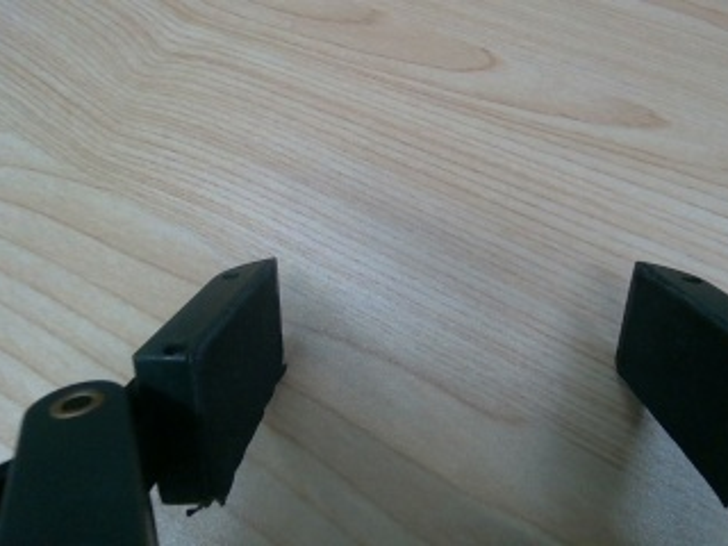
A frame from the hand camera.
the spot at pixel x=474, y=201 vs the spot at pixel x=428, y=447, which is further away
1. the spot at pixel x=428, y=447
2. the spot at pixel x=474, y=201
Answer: 2. the spot at pixel x=474, y=201
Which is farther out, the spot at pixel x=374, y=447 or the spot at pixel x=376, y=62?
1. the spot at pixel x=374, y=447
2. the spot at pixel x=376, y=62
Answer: 2. the spot at pixel x=376, y=62
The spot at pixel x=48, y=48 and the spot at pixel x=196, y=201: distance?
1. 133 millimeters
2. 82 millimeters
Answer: 2. 82 millimeters
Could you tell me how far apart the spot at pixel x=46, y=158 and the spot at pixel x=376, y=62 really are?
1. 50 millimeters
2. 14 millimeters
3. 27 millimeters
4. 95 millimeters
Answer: 4. 95 millimeters
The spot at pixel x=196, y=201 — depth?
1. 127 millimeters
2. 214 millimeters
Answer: 1. 127 millimeters
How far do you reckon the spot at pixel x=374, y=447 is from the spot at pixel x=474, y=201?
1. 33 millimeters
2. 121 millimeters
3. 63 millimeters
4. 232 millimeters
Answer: 3. 63 millimeters
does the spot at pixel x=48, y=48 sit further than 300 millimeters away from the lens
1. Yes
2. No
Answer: 2. No
